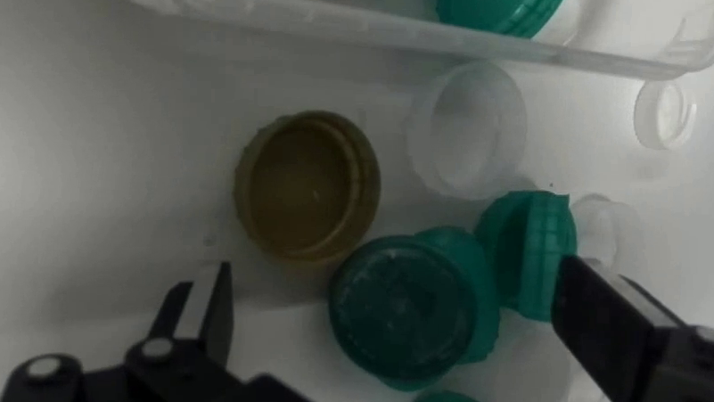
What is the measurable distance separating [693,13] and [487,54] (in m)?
0.117

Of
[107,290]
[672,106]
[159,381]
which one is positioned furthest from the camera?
[672,106]

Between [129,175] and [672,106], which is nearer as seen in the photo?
[129,175]

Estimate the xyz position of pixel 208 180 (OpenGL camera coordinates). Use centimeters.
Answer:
(-3.7, 0.5, -14.9)

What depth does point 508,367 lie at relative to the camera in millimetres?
219

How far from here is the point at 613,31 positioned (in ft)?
0.771

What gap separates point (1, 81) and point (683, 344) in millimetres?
144

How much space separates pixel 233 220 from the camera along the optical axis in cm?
15.4

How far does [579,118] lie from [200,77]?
0.144 metres

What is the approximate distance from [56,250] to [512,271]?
0.129m

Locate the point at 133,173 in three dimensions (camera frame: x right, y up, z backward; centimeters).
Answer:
(-5.2, 0.7, -13.8)

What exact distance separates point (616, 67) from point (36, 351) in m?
0.209

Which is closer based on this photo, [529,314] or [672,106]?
[529,314]

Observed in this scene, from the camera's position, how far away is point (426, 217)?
0.193 metres

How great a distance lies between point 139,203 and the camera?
0.139m

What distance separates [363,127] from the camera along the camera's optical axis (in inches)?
6.88

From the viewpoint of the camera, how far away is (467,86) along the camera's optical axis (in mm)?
194

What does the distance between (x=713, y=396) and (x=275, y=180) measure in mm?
100

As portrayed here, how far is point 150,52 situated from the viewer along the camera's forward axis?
13.7 cm

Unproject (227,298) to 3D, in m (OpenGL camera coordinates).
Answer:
(-0.030, -0.023, -0.140)

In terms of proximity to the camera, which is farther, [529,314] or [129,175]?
[529,314]

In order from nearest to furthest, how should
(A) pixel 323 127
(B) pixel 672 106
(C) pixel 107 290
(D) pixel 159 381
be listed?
(D) pixel 159 381 → (C) pixel 107 290 → (A) pixel 323 127 → (B) pixel 672 106

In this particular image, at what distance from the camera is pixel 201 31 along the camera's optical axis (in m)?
0.143
